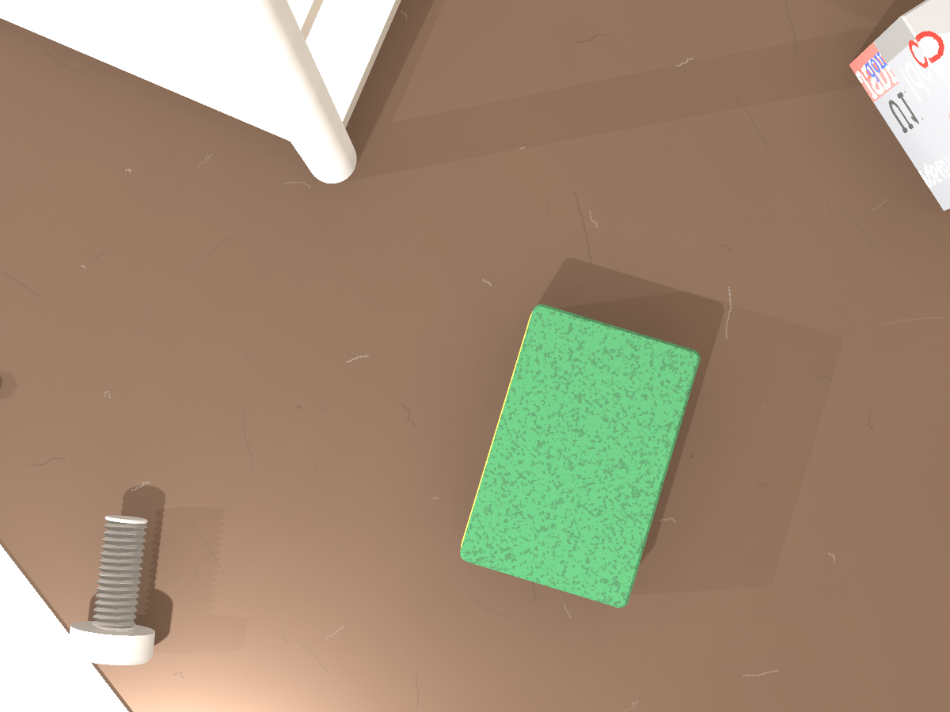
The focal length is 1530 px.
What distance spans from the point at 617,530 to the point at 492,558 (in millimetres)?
45

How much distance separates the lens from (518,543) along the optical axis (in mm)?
540

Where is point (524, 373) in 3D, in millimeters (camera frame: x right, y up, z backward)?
(18, -6, -542)

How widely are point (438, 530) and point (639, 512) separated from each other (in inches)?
3.19

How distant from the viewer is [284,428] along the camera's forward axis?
1.897 feet

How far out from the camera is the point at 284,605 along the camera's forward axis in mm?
576

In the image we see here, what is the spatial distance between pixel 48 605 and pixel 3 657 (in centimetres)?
66.1

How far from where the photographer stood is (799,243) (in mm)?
581

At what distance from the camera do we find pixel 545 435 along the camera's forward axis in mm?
541

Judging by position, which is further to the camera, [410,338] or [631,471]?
[410,338]

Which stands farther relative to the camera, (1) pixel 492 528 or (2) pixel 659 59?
(2) pixel 659 59

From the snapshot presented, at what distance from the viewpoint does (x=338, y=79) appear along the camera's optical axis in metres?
0.571

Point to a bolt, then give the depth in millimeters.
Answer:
(115, 601), 555 millimeters

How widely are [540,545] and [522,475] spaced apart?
2.6 cm

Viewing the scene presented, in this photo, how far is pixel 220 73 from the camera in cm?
57.1

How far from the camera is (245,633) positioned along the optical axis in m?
0.575

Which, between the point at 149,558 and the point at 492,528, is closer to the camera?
the point at 492,528

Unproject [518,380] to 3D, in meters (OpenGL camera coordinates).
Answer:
(0.015, -0.009, -0.542)
